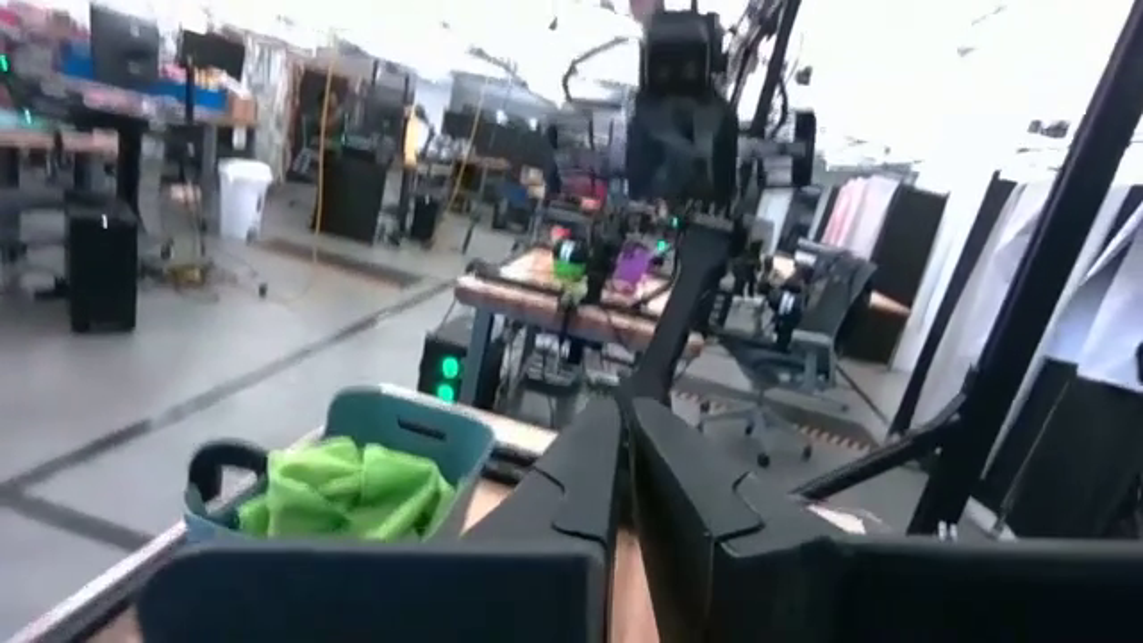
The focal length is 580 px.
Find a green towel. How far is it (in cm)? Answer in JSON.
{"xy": [367, 493], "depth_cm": 51.2}
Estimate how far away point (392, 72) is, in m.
5.334
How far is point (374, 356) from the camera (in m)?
3.327
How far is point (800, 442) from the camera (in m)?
3.438
